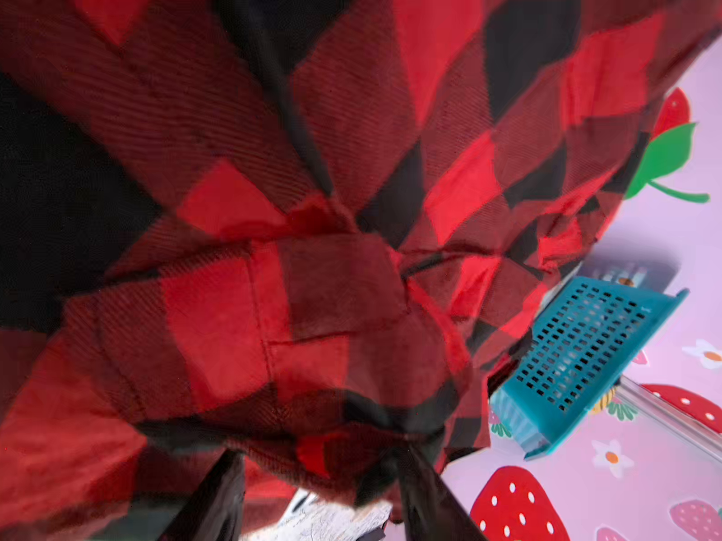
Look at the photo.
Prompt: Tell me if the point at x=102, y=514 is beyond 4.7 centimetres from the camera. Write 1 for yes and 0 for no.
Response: 1

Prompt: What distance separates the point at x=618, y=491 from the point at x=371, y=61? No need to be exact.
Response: The distance is about 80 centimetres.

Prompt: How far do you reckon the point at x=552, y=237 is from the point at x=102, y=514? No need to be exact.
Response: Close to 28 centimetres.

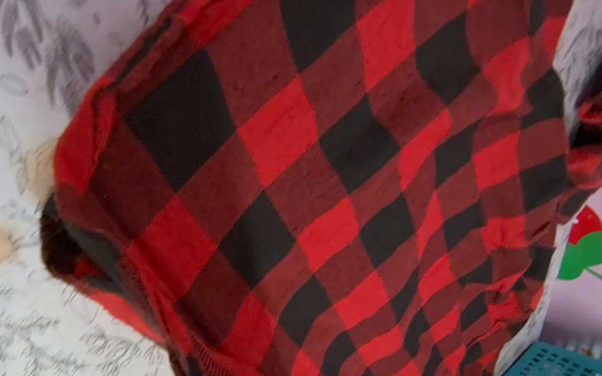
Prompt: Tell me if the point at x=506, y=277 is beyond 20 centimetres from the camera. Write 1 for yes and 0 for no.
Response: 1

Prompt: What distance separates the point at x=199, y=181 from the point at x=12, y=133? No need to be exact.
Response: The distance is about 8 centimetres.

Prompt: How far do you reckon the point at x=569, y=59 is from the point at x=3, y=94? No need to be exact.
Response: Close to 41 centimetres.

